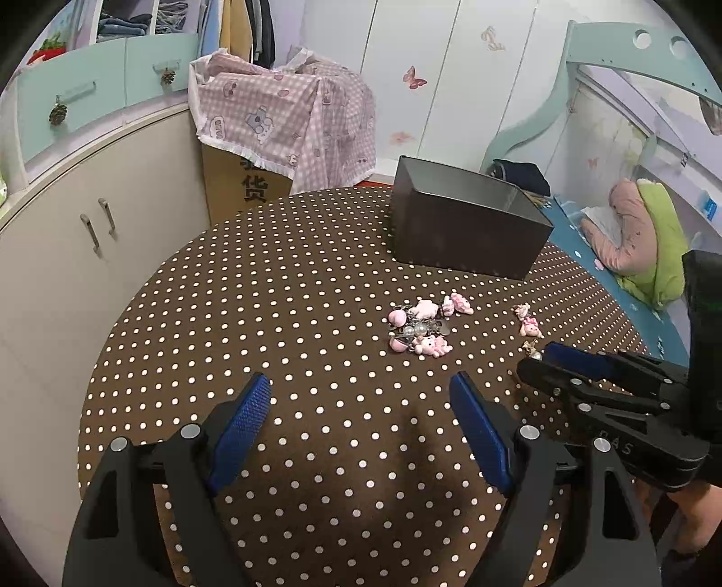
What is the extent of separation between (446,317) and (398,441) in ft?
0.335

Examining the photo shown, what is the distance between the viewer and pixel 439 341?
0.179m

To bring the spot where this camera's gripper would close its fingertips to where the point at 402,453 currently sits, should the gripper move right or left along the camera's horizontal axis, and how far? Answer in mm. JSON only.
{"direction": "right", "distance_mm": 21}

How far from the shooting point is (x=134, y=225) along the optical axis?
1.847ft

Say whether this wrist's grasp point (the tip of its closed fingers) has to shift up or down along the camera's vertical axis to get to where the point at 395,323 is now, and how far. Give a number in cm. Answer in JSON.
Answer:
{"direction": "up", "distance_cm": 2.1}

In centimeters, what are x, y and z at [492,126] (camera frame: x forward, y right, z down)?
(119.1, 71.3, -96.8)

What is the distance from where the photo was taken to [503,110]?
110.5 cm

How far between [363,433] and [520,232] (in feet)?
0.666

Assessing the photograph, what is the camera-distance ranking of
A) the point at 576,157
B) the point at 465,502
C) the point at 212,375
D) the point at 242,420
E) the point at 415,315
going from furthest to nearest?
the point at 576,157 > the point at 415,315 > the point at 212,375 > the point at 465,502 > the point at 242,420

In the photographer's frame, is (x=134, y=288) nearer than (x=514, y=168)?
Yes

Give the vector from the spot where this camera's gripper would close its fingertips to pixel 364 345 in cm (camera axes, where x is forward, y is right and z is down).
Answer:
(4.5, 0.2, -0.8)

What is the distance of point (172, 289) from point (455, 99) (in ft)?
5.092

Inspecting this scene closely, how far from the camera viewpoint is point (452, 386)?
0.367 ft

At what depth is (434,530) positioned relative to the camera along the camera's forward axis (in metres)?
0.101

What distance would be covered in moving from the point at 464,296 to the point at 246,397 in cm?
18.6

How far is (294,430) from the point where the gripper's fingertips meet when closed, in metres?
0.047

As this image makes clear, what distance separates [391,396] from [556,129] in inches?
70.29

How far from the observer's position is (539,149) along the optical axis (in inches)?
47.46

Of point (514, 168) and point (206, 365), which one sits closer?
point (206, 365)

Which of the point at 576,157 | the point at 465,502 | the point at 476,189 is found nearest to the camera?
the point at 465,502

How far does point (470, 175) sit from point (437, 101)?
1303 mm

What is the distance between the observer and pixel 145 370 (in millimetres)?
133

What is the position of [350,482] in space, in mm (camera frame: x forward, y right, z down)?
(117, -6, 88)

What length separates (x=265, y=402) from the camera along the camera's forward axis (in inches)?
4.35

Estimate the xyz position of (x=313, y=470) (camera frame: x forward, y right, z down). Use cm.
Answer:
(11.8, -2.4, 8.3)

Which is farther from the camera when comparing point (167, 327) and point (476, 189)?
point (476, 189)

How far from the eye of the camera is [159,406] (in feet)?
0.398
